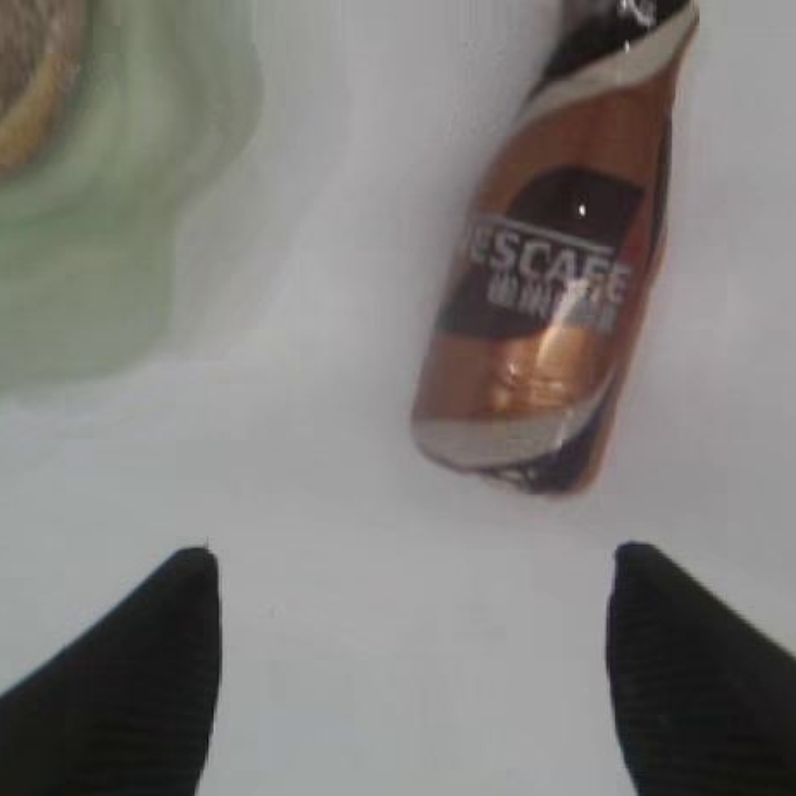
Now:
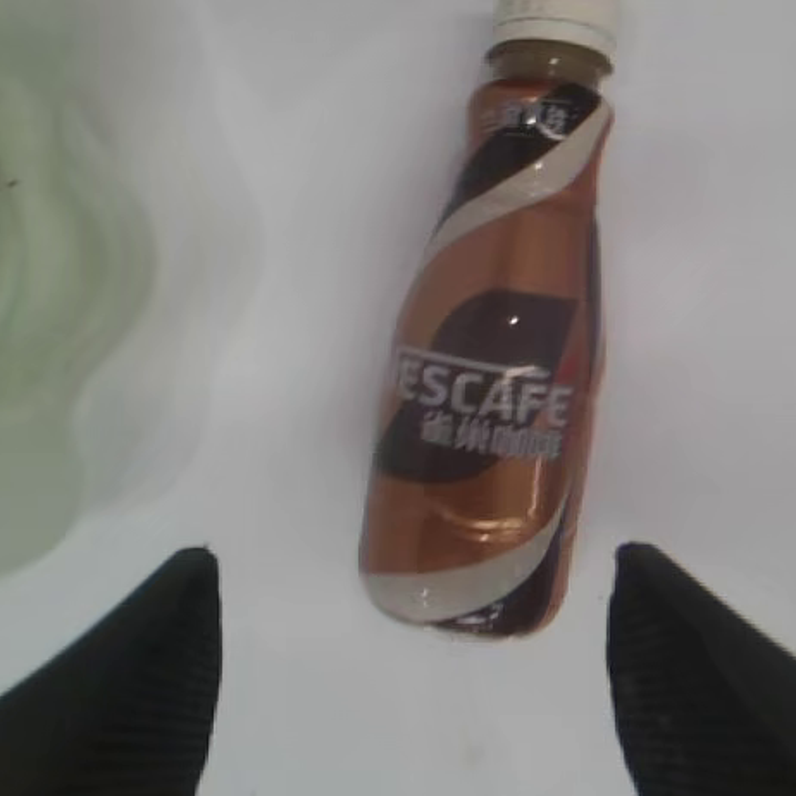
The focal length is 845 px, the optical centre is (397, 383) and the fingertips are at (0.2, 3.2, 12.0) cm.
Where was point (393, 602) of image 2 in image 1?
[441, 447]
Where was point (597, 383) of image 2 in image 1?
[652, 276]
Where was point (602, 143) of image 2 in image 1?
[686, 43]
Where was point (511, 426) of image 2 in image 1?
[572, 294]
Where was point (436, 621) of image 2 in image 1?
[479, 467]
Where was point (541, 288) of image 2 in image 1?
[615, 170]
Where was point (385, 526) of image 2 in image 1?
[441, 378]
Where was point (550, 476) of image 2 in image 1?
[601, 347]
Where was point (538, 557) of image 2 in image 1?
[581, 423]
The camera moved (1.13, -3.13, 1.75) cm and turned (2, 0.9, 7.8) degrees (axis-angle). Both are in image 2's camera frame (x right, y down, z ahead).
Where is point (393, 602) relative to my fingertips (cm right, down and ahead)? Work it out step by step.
In image 1: (441, 447)
Lens distortion: small
Corrected for the turn = (441, 447) rotated by (-2, -0.9, -7.8) degrees = (438, 471)
Shift in y = 471 - 602 = -131 px
Pixels from centre = 471 - 383 = 88 px
Depth = (focal length × move down - pixels from centre × move ahead) / shift = (845 × (-3.13) - 88 × 1.75) / (-131) = (-2644.85 - 154) / (-131) = -2798.85 / (-131) = 21.4 cm
Right of the camera = (x - centre x) × depth / focal length = (393 - 397) × 21.4 / 845 = -0.1 cm
Down from the camera = (y - centre y) × depth / focal length = (602 - 383) × 21.4 / 845 = 5.5 cm
Offset = (right, down, depth) - fingertips = (-0.1, 5.5, 21.4) - (0.2, 3.2, 12.0) = (-0.3, 2.3, 9.4) cm
Between the fingers? no
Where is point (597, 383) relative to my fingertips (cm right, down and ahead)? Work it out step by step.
In image 1: (652, 276)
Lens distortion: small
Corrected for the turn = (652, 276) rotated by (-2, -0.9, -7.8) degrees = (622, 274)
Shift in y = 274 - 383 = -109 px
Pixels from centre = 274 - 383 = -109 px
Depth = (focal length × move down - pixels from centre × move ahead) / shift = (845 × (-3.13) - (-109) × 1.75) / (-109) = (-2644.85 - (-190.75)) / (-109) = -2454.1 / (-109) = 22.5 cm
Right of the camera = (x - centre x) × depth / focal length = (597 - 397) × 22.5 / 845 = 5.3 cm
Down from the camera = (y - centre y) × depth / focal length = (383 - 383) × 22.5 / 845 = 0.0 cm
Offset = (right, down, depth) - fingertips = (5.3, 0.0, 22.5) - (0.2, 3.2, 12.0) = (5.1, -3.2, 10.5) cm
Between the fingers? no
